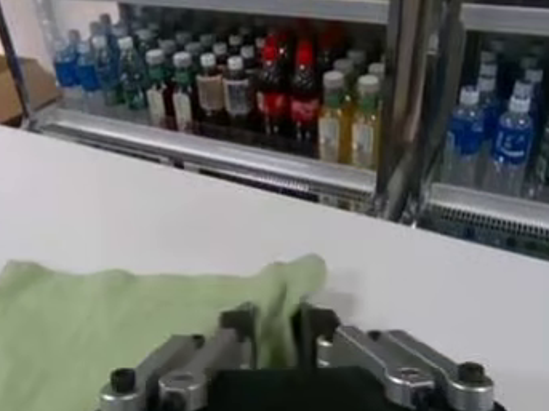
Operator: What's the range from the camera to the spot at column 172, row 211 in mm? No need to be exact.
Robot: 299 millimeters
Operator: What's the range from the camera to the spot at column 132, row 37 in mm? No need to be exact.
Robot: 1261 millimeters
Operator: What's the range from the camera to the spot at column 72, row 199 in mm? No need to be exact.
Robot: 315 millimeters
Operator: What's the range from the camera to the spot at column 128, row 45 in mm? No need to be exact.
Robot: 1218 millimeters
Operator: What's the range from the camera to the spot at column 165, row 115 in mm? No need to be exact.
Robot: 1261 millimeters
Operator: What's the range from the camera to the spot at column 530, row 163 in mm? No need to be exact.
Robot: 956 millimeters
